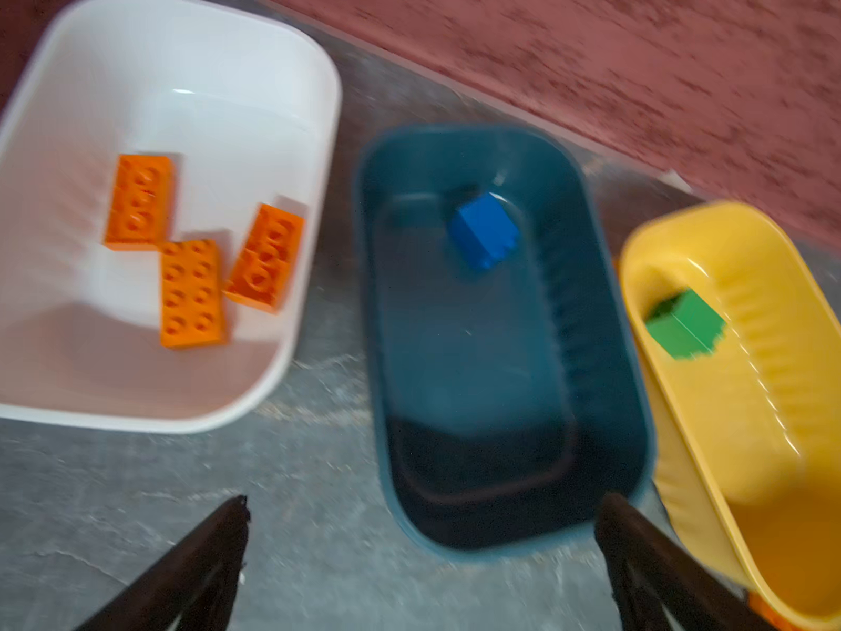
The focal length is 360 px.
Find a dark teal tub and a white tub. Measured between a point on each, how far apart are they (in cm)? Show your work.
Dark teal tub: pixel (468, 382), depth ≈ 26.1 cm
White tub: pixel (86, 372), depth ≈ 21.7 cm
Difference across the image ≈ 23.9 cm
Depth difference = 26.1 - 21.7 = 4.4 cm
Total distance = √(difference across the image² + depth difference²) = √(23.9² + 4.4²) = 24.3 cm
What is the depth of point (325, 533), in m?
0.223
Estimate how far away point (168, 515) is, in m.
0.211
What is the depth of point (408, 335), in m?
0.261
